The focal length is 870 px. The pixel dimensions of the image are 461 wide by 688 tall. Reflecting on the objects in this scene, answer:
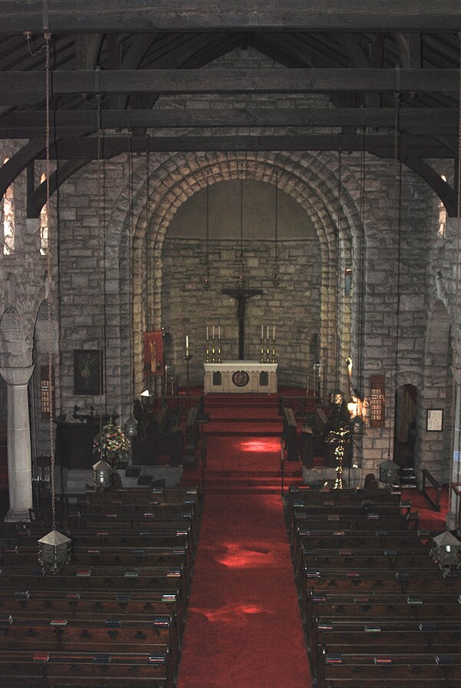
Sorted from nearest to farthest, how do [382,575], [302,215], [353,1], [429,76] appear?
[353,1] → [429,76] → [382,575] → [302,215]

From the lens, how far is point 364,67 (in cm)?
1220

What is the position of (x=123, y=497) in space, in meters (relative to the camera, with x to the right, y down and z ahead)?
(-1.96, 2.81, 15.91)

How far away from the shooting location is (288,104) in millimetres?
19391

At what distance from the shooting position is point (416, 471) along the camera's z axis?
20.5 meters

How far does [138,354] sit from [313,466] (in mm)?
5311

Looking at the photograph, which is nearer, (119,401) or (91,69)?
(91,69)

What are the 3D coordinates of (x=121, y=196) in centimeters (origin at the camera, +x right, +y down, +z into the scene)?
(-247, -332, 1964)

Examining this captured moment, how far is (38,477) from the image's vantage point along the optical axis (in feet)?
63.5

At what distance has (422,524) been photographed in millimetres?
17625

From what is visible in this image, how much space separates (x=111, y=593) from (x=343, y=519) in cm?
494

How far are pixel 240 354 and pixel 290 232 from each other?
4.23 meters

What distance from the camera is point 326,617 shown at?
33.9 feet

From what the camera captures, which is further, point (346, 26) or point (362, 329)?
point (362, 329)

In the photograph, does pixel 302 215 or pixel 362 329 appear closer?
pixel 362 329

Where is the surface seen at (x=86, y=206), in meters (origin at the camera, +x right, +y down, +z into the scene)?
(-3.28, -3.12, 19.84)

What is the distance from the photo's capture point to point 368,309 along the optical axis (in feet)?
64.5

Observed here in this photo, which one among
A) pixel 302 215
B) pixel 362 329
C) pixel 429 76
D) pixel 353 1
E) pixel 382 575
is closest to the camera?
pixel 353 1

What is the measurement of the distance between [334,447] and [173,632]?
10051 millimetres

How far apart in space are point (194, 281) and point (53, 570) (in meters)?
18.7

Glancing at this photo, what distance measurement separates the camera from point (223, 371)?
25297 mm

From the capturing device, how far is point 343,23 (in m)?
7.65

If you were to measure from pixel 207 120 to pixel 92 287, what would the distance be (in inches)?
333
